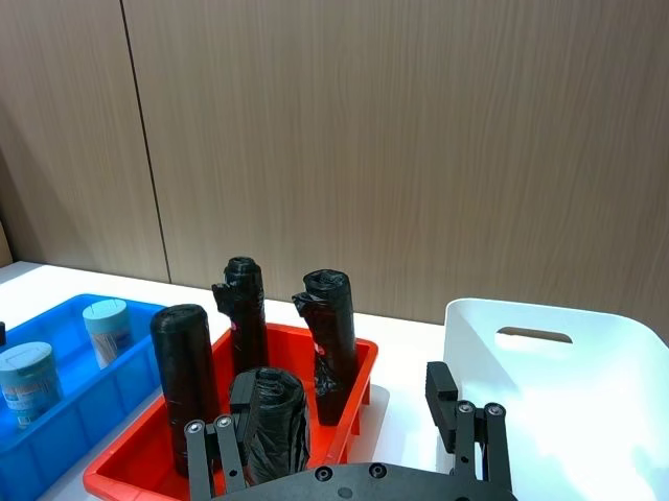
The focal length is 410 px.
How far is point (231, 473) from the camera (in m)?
0.12
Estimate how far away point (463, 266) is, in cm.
58.6
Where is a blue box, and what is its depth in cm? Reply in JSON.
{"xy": [38, 453], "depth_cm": 35.0}
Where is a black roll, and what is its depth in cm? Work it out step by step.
Location: (180, 328)
Opposite edges: (163, 393), (215, 385)
Size in pixels = √((215 − 163)² + (393 − 385)²) = 53 px
Physical size ≈ 4.3 cm
Distance from the camera = focal length × physical size ÷ size in pixels = 410 × 4.3 ÷ 53 = 33.3 cm
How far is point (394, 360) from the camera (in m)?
0.55
